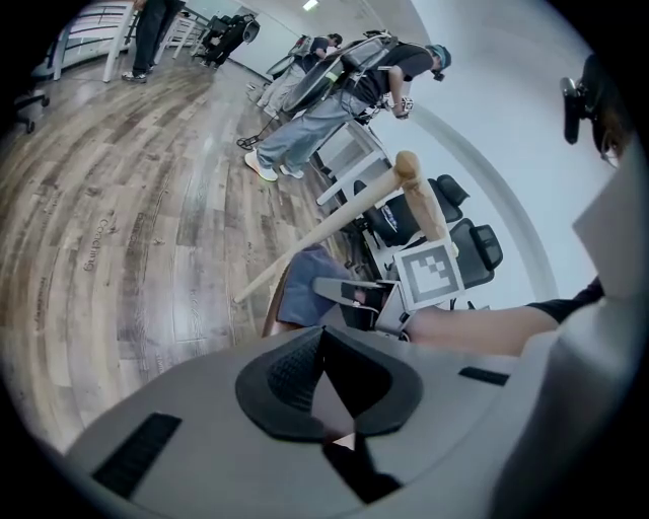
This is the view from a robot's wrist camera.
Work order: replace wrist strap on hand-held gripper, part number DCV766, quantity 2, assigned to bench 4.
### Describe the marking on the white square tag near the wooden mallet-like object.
It has a blocky, pixel-like pattern of grey and white squares, like a fiducial marker.

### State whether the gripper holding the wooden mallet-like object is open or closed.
The gripper at the bottom edge doesn't clearly show its state, and the mallet-like object appears to be held by another device.

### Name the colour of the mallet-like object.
Light tan

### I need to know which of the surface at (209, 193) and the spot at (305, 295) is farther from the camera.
surface at (209, 193)

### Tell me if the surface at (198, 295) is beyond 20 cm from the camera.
yes

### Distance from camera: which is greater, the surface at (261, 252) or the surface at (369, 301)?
surface at (261, 252)

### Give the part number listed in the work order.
DCV766

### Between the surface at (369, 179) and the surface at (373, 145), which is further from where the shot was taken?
surface at (369, 179)

